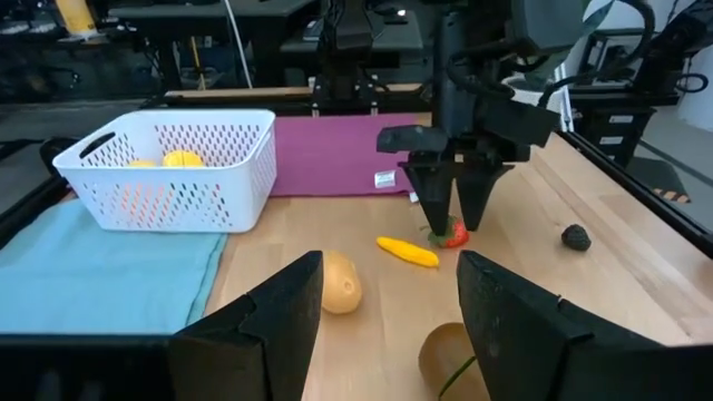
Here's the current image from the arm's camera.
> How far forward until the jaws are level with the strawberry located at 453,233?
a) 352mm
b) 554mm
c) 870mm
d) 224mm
d) 224mm
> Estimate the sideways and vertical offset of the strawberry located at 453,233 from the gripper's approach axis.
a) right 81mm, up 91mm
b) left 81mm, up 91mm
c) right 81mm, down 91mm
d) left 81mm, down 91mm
c) right 81mm, down 91mm
